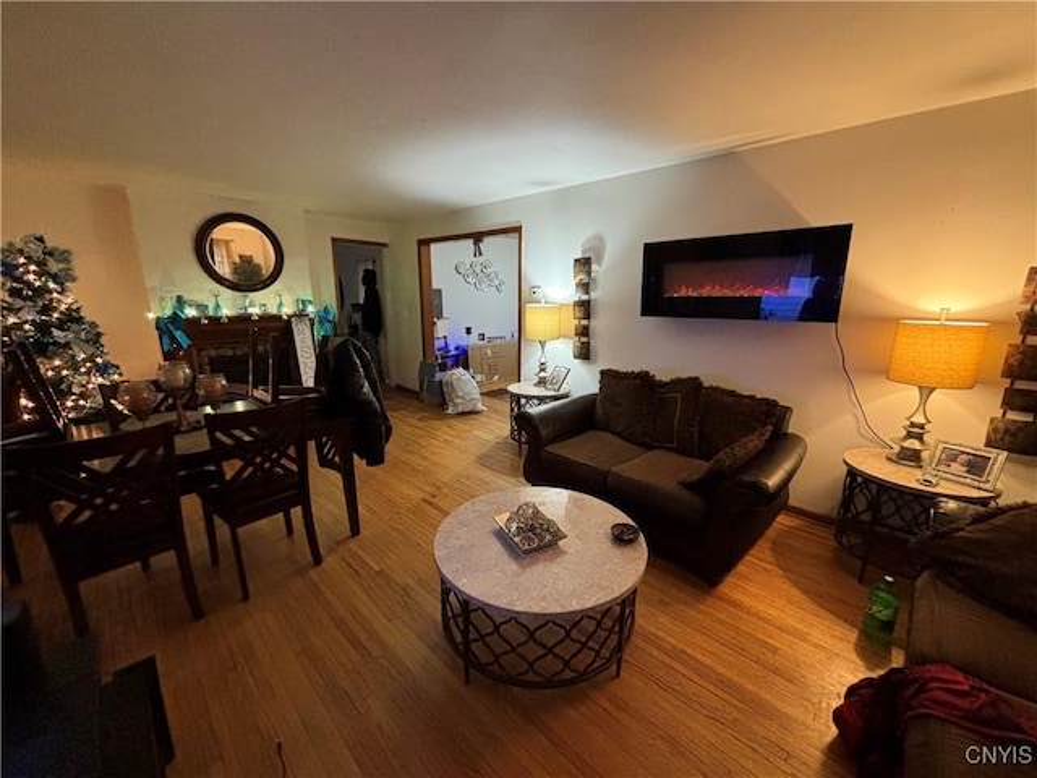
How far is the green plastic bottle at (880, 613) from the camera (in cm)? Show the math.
Edges: (889, 575), (875, 640)
Real size ≈ 28.4 cm
Apparent size = √((889 - 875)² + (640 - 575)²) = 66 px
Focal length ≈ 410 px
Distance = focal length · real size / apparent size = 410 · 28.4 / 66 = 176.4 cm
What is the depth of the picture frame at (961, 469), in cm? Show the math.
Edges: (931, 454), (1001, 472)
Real size ≈ 34.0 cm
Apparent size = √((1001 - 931)² + (472 - 454)²) = 72 px
Distance = focal length · real size / apparent size = 410 · 34.0 / 72 = 193.6 cm
